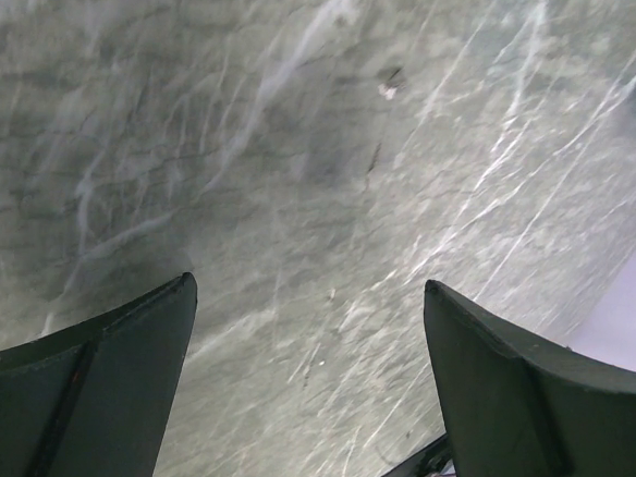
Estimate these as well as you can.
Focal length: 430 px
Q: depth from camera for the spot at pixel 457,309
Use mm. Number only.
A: 113
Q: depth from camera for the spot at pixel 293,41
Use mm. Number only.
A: 130
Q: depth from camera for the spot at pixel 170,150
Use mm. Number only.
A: 127
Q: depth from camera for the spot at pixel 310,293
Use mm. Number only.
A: 206
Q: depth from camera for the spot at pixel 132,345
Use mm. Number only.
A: 102
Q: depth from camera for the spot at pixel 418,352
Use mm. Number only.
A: 329
